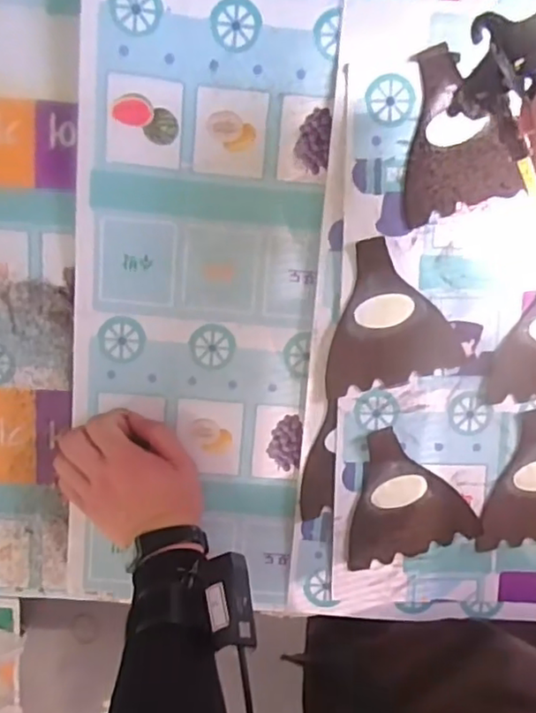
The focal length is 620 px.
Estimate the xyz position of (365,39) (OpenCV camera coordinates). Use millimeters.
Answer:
(76, -248, 514)

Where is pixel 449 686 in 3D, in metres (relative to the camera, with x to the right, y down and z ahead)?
(0.139, 0.252, 0.453)

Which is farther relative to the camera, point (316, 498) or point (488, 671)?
point (316, 498)

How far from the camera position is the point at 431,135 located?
522mm

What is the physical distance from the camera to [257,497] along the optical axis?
0.564m

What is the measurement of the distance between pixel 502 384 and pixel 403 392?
3.42 inches

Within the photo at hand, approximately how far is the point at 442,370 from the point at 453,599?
8.63 inches

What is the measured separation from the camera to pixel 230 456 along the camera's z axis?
557mm

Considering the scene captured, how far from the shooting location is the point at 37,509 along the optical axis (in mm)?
571

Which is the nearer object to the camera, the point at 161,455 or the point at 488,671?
the point at 488,671

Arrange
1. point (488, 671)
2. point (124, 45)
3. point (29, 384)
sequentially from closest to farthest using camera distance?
point (488, 671) → point (124, 45) → point (29, 384)

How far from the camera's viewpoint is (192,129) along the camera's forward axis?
0.525 m

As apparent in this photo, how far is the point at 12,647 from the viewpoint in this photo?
0.930 metres

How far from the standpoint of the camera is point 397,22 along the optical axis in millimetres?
516

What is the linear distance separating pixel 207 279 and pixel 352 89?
0.626 feet

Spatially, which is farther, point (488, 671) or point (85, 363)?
point (85, 363)

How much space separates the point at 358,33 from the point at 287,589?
18.85 inches

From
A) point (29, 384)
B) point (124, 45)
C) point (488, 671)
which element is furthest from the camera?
point (29, 384)

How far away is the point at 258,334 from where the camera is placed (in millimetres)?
549

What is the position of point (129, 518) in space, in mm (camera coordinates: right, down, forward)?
(-118, 138, 517)

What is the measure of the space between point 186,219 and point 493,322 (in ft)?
0.910

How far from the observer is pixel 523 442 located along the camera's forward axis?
55.3 centimetres

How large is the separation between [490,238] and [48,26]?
398 mm
